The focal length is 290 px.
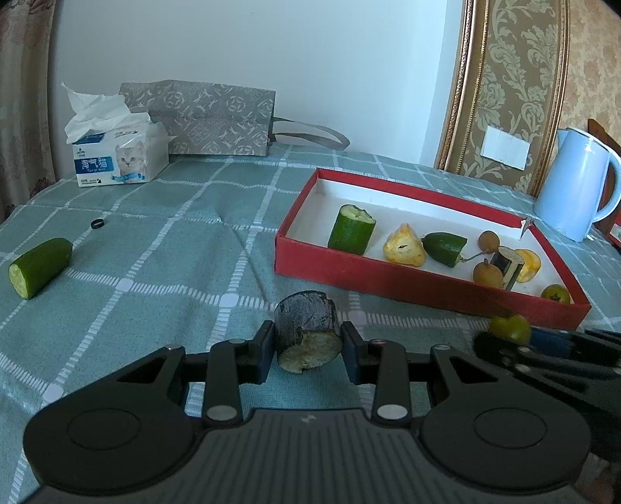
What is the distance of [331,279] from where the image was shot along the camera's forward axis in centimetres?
21.7

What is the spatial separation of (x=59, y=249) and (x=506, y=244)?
50.5cm

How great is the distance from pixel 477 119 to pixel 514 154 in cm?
17.3

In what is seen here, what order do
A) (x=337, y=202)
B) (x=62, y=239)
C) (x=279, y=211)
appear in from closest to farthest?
(x=62, y=239) → (x=279, y=211) → (x=337, y=202)

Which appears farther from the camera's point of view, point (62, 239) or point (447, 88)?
point (447, 88)

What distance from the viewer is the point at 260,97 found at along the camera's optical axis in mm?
419

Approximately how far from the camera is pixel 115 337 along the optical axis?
0.15m

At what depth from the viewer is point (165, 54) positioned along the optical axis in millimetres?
587

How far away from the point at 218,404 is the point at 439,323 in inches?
7.35

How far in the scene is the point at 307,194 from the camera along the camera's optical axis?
0.32 metres

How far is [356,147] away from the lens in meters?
0.76

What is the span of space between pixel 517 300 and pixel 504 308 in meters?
0.01

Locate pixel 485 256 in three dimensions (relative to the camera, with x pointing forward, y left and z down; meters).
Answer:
(0.293, -0.206, -0.002)

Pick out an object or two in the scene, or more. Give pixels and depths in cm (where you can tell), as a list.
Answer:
- blue kettle [578, 186]
- tissue box [117, 156]: 31.7 cm
- checked tablecloth [156, 252]: 22.9 cm
- dark-skinned chunk [306, 333]: 13.0 cm
- grey bag [206, 117]: 42.9 cm

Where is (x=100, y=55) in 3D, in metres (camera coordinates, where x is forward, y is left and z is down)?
(0.549, 0.642, -0.628)

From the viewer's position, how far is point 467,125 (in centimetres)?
61.4

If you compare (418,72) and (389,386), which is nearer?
(389,386)

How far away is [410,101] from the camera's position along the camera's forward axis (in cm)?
67.6
